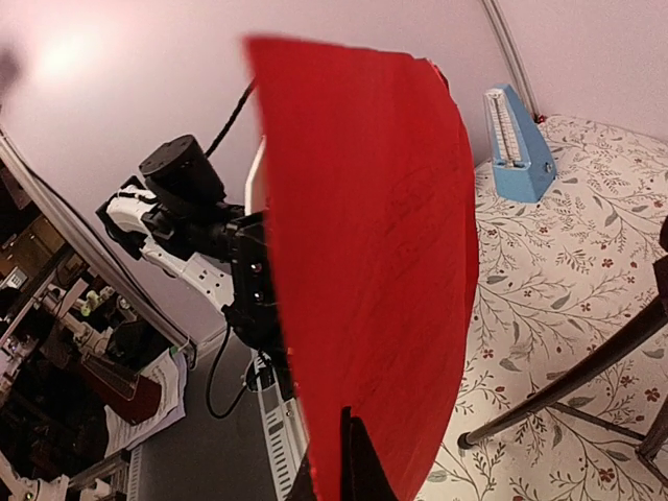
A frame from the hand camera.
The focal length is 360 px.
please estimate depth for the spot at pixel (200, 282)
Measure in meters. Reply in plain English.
The camera sees the spot at pixel (200, 282) at a depth of 0.521 meters.
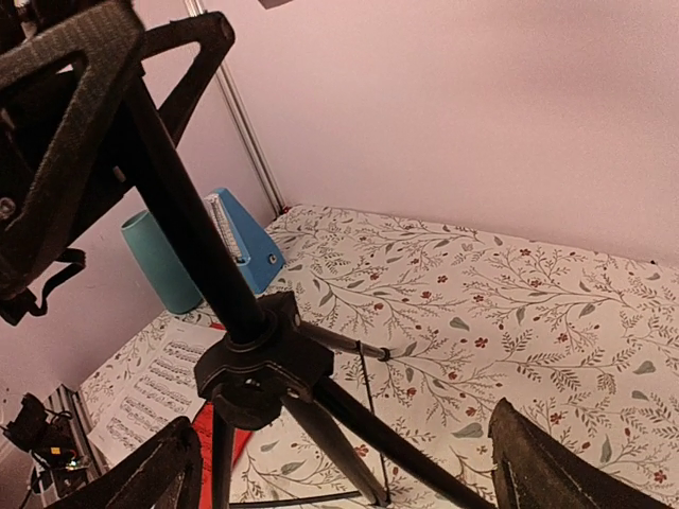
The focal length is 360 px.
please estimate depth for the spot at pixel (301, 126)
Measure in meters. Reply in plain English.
The camera sees the spot at pixel (301, 126) at a depth of 0.767 meters.
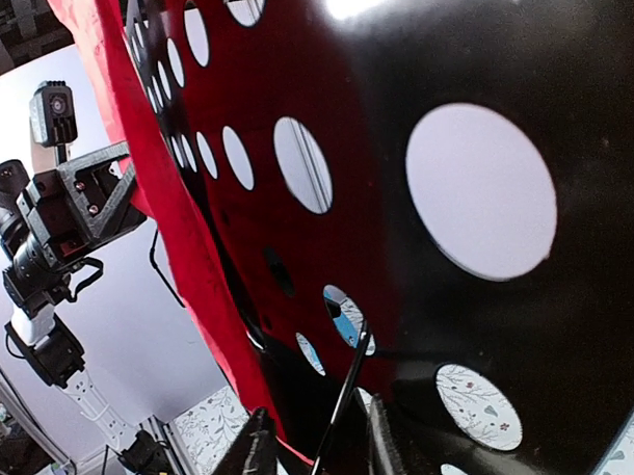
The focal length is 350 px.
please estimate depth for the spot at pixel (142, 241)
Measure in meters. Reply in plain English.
The camera sees the spot at pixel (142, 241) at a depth of 0.769 meters.
